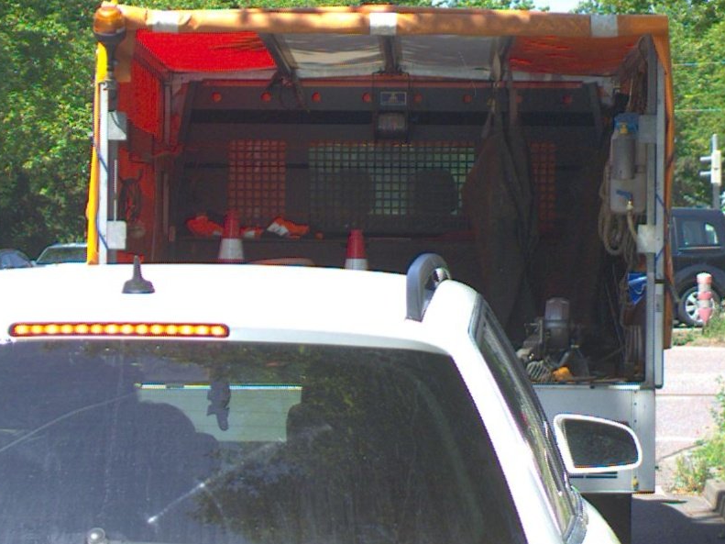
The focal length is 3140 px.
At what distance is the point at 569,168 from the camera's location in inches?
590

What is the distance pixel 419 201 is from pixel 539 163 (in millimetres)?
1630

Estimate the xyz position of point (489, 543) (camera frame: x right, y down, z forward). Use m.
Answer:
(0.18, 0.38, 4.40)

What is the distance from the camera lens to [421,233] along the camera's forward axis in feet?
49.3

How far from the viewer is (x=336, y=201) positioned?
49.4 ft

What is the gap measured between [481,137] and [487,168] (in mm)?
150

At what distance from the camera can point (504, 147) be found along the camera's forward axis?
1501cm

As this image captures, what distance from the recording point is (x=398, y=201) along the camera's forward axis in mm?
15058

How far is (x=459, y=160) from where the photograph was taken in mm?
15070

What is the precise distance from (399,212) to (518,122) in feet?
5.08

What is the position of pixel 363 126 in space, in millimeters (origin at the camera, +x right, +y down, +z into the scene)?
(3, -697, 15127)

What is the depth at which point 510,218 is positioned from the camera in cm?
1361

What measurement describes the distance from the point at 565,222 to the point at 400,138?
0.88 m

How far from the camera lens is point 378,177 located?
15.1 metres

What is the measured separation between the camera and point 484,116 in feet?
49.2

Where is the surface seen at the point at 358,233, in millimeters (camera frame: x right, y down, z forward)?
(-17, -183, 15009)
